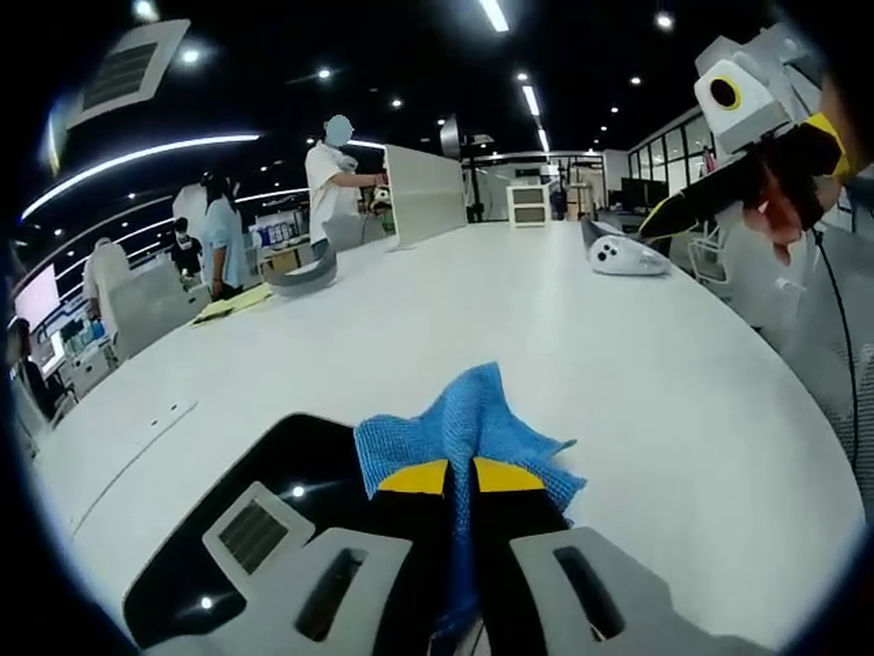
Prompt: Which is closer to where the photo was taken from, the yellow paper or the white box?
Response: The yellow paper

